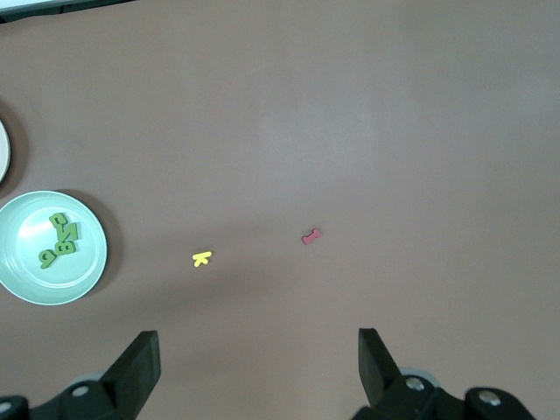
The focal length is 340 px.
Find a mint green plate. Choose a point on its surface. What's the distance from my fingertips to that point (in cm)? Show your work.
Where the fingertips would meet: pixel (259, 334), depth ≈ 16.4 cm
Mint green plate: pixel (28, 232), depth ≈ 58.6 cm
Ahead = object depth − fingertip depth = 58.6 − 16.4 = 42.2 cm
Right of the fingertips ≈ -43.2 cm
Down from the fingertips ≈ -2.3 cm
Straight-line distance = √(ahead² + right² + down²) = √(42.2² + (-43.2)² + (-2.3)²) = 60.4 cm
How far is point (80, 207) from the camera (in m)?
0.577
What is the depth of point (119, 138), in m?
0.583
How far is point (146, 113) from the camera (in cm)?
58.1
